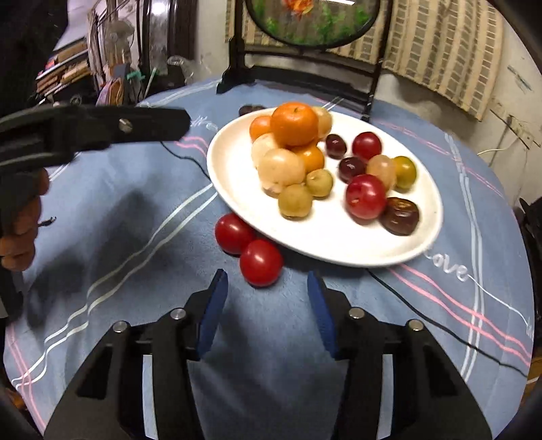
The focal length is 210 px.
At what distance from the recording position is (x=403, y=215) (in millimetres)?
153

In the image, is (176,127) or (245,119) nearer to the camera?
(176,127)

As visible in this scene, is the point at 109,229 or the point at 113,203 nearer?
the point at 109,229

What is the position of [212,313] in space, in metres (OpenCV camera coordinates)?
(-0.025, 0.042, 0.086)

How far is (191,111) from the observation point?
335mm

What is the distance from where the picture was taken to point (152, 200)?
7.38 inches

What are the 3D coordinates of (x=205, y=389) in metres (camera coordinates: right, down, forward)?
(-0.039, 0.104, 0.093)

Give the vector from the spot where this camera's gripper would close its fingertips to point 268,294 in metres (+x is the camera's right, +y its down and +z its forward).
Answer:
(-0.001, 0.015, 0.010)

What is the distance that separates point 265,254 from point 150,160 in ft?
0.667

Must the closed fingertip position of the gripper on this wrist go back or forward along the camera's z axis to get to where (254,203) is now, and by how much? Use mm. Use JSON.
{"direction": "forward", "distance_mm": 53}

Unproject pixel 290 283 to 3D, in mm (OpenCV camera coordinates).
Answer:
(16, 45, 145)

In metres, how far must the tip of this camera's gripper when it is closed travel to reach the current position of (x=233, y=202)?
0.057

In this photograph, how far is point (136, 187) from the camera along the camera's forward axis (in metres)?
0.198

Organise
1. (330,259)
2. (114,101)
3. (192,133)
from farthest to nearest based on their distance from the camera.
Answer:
(114,101), (192,133), (330,259)

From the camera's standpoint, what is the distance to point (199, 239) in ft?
0.544

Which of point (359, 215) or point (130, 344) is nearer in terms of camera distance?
point (130, 344)

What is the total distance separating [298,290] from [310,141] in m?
0.134

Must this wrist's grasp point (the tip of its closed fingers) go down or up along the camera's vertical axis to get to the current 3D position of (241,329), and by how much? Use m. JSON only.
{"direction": "down", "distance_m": 0.034}

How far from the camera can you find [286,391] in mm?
95

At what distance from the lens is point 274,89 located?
1.417 feet

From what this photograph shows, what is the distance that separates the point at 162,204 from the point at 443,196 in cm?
34.7

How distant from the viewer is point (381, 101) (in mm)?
457

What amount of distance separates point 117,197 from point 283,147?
188mm

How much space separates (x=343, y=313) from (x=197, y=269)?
0.111m

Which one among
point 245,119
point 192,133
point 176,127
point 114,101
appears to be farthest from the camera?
point 114,101

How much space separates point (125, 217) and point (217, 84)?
407 millimetres

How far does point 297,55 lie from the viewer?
34.5 centimetres
